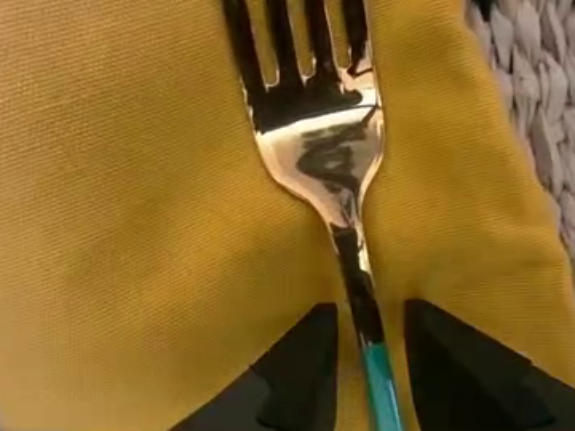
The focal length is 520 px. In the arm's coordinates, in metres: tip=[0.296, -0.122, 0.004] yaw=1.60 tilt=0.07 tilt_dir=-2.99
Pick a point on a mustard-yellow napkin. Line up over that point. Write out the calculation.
Mustard-yellow napkin: pixel (21, 63)
Spot straight below the gripper: (373, 325)
Error right in the picture ≈ -0.066 m
Error up in the picture ≈ 0.053 m
Picture right, in the arm's axes = (cos(yaw), sin(yaw)) = (cos(1.60), sin(1.60)) = (-0.029, 1.000)
Picture up, in the arm's axes = (-sin(yaw), cos(yaw)) = (-1.000, -0.029)
Move = error right × picture right + error up × picture up = -0.066 × (-0.029, 1.000) + 0.053 × (-1.000, -0.029) = (-0.051, -0.068) m
Goal = tip + move = (0.296, -0.122) + (-0.051, -0.068) = (0.245, -0.190) m
Length of the move = √((-0.051)² + (-0.068)²) = 0.085 m
Lined up before the move (within 0.02 m)? 0.085 ≥ 0.02, so no
